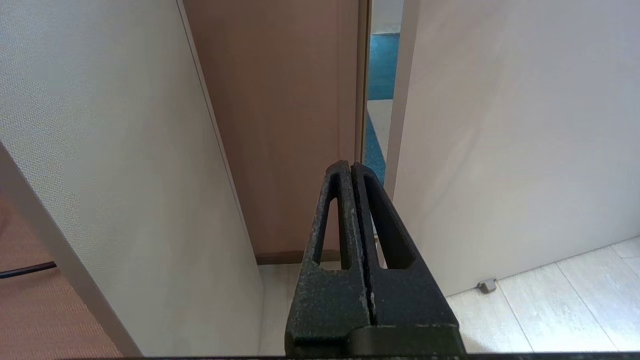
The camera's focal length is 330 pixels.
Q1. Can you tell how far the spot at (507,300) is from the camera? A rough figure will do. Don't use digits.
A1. Eight hundred forty-one millimetres.

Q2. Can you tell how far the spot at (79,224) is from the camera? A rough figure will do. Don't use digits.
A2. Two hundred fifty-six millimetres.

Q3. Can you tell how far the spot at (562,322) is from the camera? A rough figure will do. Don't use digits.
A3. Seven hundred ninety-six millimetres.

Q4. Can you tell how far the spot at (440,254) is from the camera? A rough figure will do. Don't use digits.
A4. Seven hundred thirty millimetres.

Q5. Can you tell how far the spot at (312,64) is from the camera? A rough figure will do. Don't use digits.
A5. Six hundred fifty-five millimetres.

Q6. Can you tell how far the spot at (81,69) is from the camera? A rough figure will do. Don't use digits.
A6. Two hundred sixty-seven millimetres.

